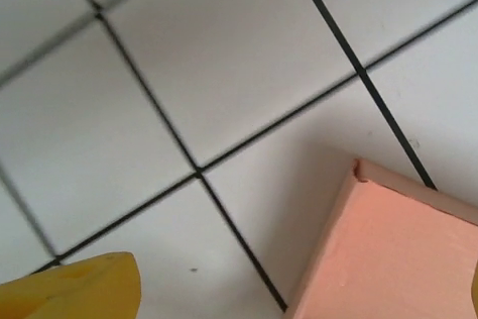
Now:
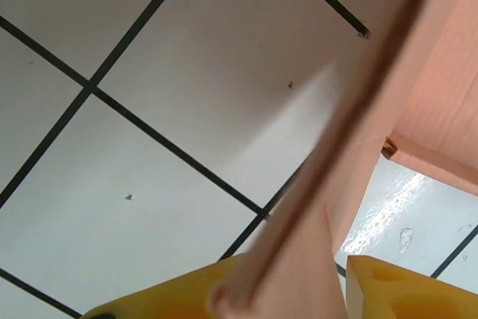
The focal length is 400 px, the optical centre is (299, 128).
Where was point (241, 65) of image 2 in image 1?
[324, 197]
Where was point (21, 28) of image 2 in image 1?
[167, 113]
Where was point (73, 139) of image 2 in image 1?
[170, 208]
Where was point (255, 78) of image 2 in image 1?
[332, 212]
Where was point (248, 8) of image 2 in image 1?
[346, 154]
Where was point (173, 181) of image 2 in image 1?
[234, 271]
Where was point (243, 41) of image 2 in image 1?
[333, 179]
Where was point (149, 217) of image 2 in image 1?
[203, 292]
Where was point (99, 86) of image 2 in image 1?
[205, 174]
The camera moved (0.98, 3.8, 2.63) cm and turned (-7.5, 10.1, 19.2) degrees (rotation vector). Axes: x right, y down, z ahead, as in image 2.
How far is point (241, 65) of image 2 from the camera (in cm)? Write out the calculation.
Match in image 1: (324, 197)
Lens distortion: small
Corrected for the turn = (324, 197) rotated by (7.5, -10.1, -19.2) degrees = (267, 145)
Shift in y = 145 - 65 = 80 px
Pixels from centre = 145 - 128 = 17 px
Depth = (focal length * move down - pixels from centre * move ahead) / shift = (400 * 3.8 - 17 * 2.63) / 80 = (1520 - 44.71) / 80 = 1475.29 / 80 = 18.4 cm
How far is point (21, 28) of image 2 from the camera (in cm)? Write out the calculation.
Match in image 1: (167, 113)
Lens distortion: small
Corrected for the turn = (167, 113) rotated by (7.5, -10.1, -19.2) degrees = (77, 118)
Shift in y = 118 - 28 = 90 px
Pixels from centre = 118 - 128 = -10 px
Depth = (focal length * move down - pixels from centre * move ahead) / shift = (400 * 3.8 - (-10) * 2.63) / 90 = (1520 - (-26.3)) / 90 = 1546.3 / 90 = 17.2 cm
